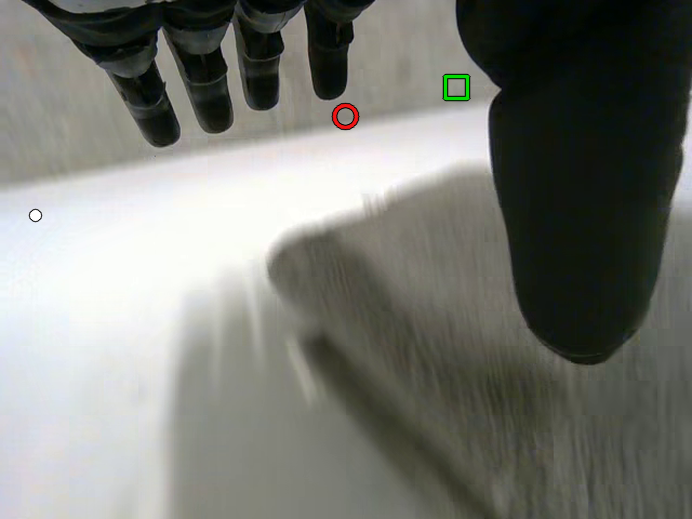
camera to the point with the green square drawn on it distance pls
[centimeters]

72

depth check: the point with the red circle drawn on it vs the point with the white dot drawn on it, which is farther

point with the red circle drawn on it

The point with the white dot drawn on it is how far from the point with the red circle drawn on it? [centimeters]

45

